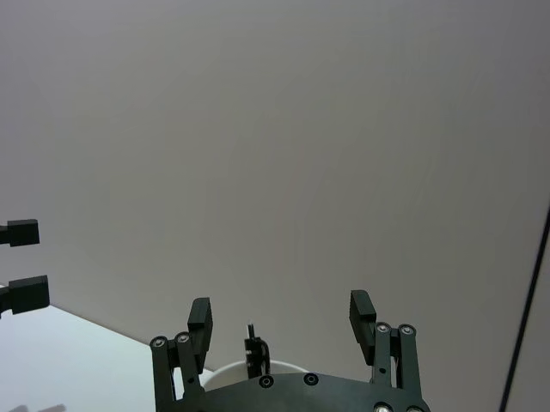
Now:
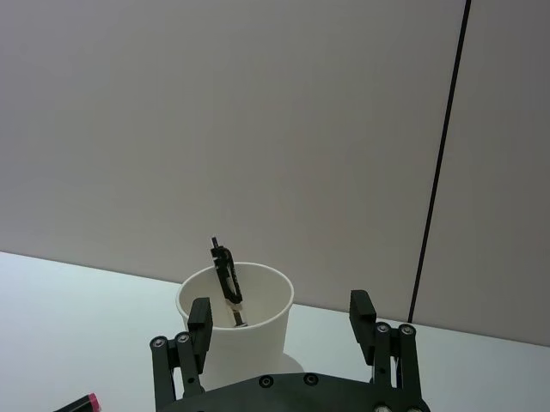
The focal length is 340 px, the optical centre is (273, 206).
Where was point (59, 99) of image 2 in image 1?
[118, 150]
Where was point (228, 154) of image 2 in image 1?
[277, 228]
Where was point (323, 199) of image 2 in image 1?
[382, 295]
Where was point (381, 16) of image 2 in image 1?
[471, 100]
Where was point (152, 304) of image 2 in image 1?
hidden
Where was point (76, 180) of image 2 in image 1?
[114, 232]
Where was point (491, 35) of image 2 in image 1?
out of view
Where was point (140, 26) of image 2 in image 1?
[210, 89]
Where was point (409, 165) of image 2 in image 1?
[495, 270]
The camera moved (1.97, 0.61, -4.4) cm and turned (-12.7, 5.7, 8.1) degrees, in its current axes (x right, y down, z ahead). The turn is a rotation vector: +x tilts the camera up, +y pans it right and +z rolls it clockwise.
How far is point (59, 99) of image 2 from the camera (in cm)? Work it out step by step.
Same point in image 1: (118, 150)
Lens distortion: small
Corrected for the turn = (118, 150) rotated by (12.7, -5.7, -8.1) degrees = (51, 91)
Shift in x = 51 − 59 = -8 px, too small to triangulate
Depth by eye ≈ 43.3 cm
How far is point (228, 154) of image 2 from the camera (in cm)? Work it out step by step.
Same point in image 1: (277, 228)
Lens distortion: small
Corrected for the turn = (277, 228) rotated by (12.7, -5.7, -8.1) degrees = (241, 154)
Shift in x = 241 − 228 = 13 px
Pixels from centre = 241 − 273 = -32 px
Depth = (focal length × move right − pixels from centre × move ahead) / shift = (340 × 1.97 − (-32) × (-4.4)) / 13 = (669.8 − 140.8) / 13 = 529 / 13 = 40.7 cm
